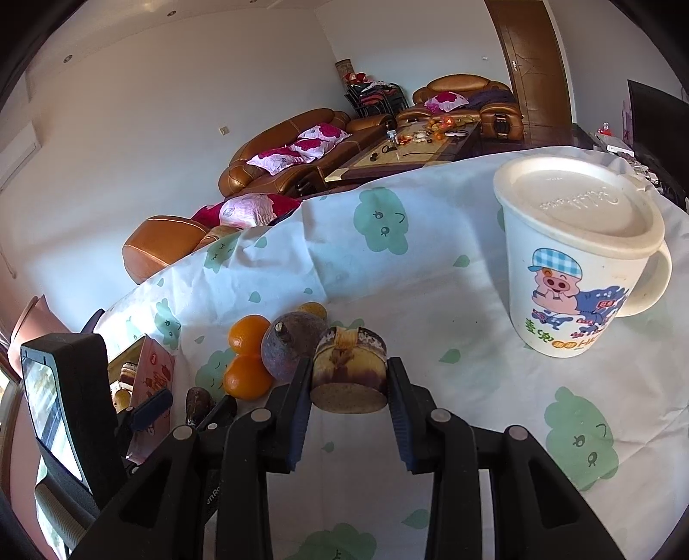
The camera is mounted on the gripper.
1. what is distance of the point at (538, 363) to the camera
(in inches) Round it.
5 inches.
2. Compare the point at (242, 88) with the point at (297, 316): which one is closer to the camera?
The point at (297, 316).
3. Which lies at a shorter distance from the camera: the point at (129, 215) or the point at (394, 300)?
The point at (394, 300).
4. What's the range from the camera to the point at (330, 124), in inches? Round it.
112 inches.
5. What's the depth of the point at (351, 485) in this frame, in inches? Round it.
5 inches.
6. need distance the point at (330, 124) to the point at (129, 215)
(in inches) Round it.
100 inches.
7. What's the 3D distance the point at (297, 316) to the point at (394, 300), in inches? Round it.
3 inches.
